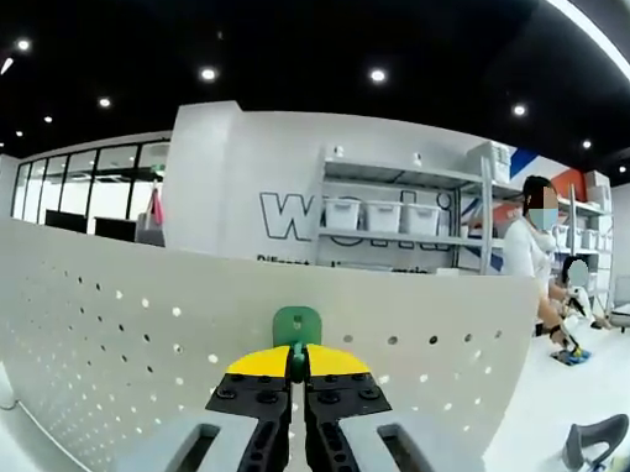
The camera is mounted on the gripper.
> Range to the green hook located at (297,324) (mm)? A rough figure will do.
approximately 129 mm
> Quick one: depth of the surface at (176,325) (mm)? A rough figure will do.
approximately 140 mm
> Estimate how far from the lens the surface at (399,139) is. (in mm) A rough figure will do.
approximately 2637 mm
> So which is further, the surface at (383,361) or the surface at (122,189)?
the surface at (122,189)
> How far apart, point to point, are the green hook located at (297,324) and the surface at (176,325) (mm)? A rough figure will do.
approximately 79 mm
